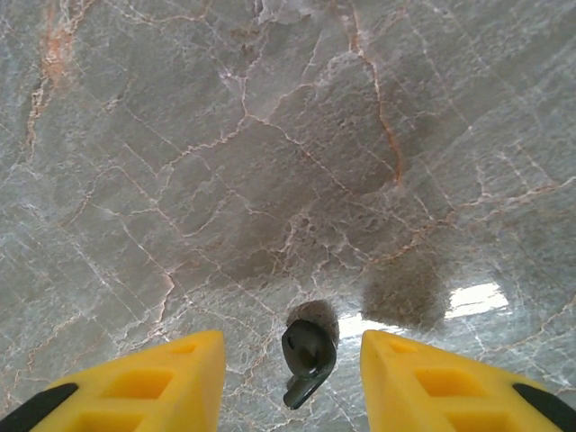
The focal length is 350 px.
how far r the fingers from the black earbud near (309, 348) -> ~9 millimeters
